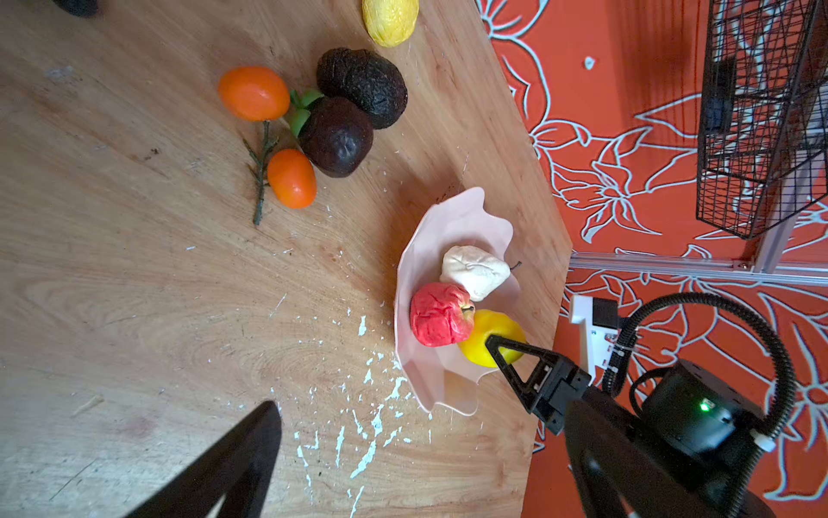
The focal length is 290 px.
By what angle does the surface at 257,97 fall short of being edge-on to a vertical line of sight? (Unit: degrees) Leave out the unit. 65
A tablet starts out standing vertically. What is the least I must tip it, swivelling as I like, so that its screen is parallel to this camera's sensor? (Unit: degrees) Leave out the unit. 43
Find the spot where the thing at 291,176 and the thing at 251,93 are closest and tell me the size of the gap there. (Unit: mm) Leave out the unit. 20
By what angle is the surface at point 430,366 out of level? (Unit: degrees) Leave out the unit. 39
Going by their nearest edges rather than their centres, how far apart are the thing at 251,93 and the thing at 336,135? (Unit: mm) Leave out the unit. 15
